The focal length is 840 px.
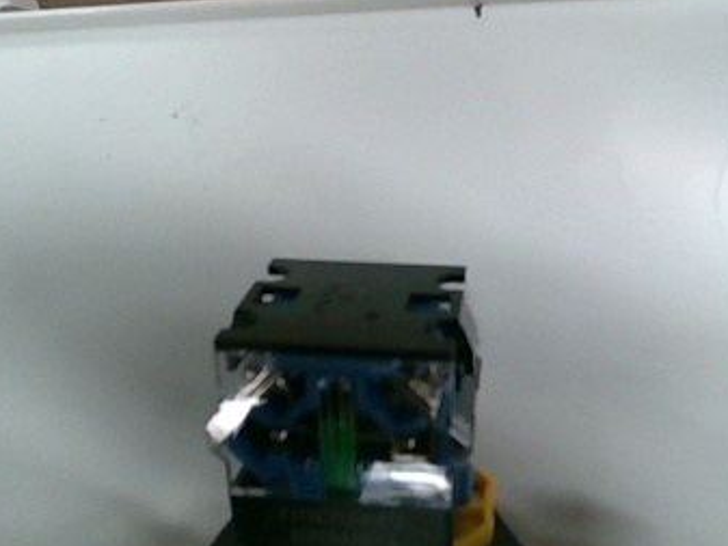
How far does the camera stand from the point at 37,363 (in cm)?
20.1

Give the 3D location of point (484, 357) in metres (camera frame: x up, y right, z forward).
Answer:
(-0.017, 0.025, 0.169)

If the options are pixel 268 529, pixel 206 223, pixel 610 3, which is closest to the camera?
pixel 268 529

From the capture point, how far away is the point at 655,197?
0.16 meters

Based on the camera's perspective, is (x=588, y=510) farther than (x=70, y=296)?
No

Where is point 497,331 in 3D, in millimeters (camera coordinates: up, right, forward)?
(-12, 27, 169)

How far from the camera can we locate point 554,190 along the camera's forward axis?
166mm

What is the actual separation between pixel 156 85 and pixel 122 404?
7.2 centimetres

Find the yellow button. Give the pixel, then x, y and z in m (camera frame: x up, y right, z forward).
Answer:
(476, 519), at (-0.039, 0.018, 0.134)

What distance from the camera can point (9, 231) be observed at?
0.661 feet

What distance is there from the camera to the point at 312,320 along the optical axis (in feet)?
0.40

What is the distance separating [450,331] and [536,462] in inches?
2.35

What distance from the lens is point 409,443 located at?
0.12 meters

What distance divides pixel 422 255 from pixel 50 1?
343mm

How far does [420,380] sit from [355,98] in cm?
8.2

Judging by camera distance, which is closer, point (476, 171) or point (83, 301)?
point (476, 171)

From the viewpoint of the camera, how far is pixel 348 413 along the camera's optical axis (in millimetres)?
114

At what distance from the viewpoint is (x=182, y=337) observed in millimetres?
190
